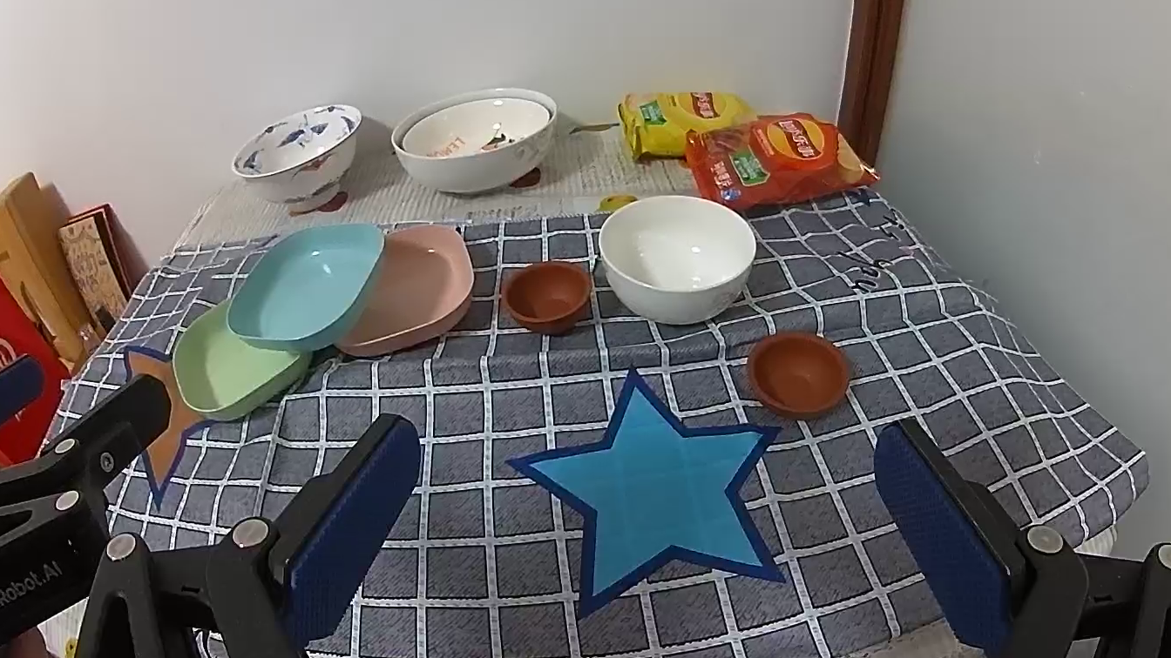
<question>Which of the white bowl near (678, 258) or the small brown bowl near (799, 375) would throw a shadow covering more area if both stood equally far from a single light?</question>
<answer>the white bowl</answer>
<question>In a largest-first ranking, would it be wrong to place the white bowl near (678, 258) behind the small brown bowl near (799, 375)?</question>
<answer>yes</answer>
